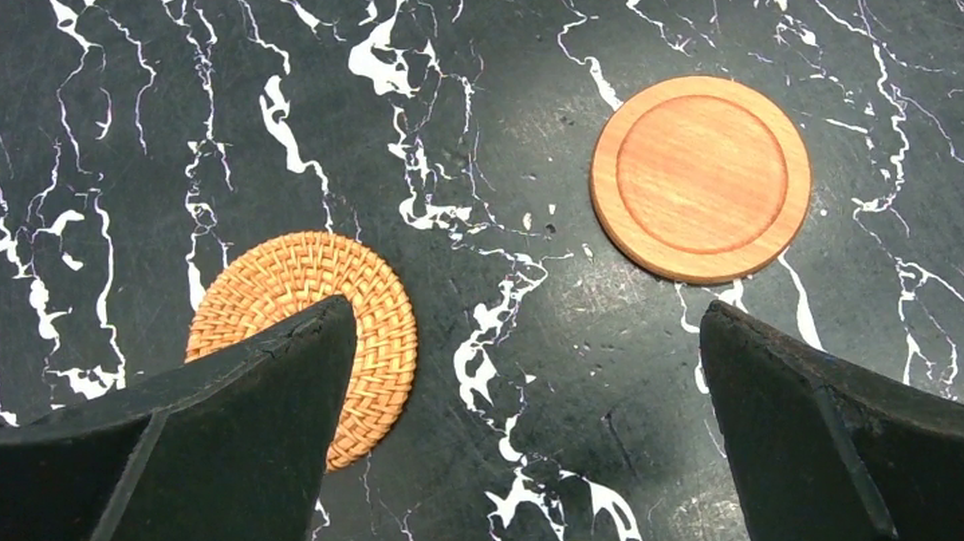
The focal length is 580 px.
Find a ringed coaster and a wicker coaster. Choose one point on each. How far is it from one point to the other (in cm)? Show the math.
Ringed coaster: at (701, 162), depth ≈ 24.0 cm
Wicker coaster: at (306, 267), depth ≈ 24.2 cm
Difference across the image ≈ 17.0 cm
Depth difference = 24.2 - 24.0 = 0.2 cm
Straight-line distance = √(difference across the image² + depth difference²) = √(17.0² + 0.2²) = 17.0 cm
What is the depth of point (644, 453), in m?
0.220
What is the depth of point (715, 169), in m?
0.239
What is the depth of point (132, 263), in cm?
25.5
